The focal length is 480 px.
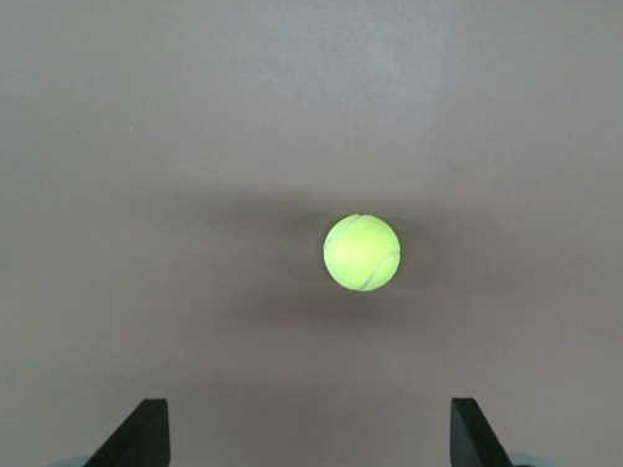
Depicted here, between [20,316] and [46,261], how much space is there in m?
0.065

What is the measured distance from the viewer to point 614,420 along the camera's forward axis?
1.530 feet

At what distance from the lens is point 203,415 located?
495 millimetres

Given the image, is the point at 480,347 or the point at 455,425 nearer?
the point at 455,425

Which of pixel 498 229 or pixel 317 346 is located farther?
pixel 317 346

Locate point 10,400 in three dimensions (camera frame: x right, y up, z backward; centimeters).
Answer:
(-30.4, -17.0, -50.5)

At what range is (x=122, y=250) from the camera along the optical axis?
460 millimetres

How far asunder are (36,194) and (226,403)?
0.882ft

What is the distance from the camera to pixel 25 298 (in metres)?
0.478

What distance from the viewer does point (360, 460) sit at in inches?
19.50

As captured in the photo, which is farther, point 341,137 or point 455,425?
point 341,137

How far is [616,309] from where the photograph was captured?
441 mm

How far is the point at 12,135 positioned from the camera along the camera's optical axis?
442 millimetres

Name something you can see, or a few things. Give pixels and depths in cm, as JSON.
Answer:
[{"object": "ball", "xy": [364, 253], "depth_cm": 39.4}]

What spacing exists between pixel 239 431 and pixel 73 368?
0.177 metres

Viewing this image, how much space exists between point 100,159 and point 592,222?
1.486ft

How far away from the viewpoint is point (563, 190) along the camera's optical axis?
0.419m

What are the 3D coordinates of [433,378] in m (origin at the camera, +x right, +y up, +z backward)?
(0.121, -0.144, -0.470)
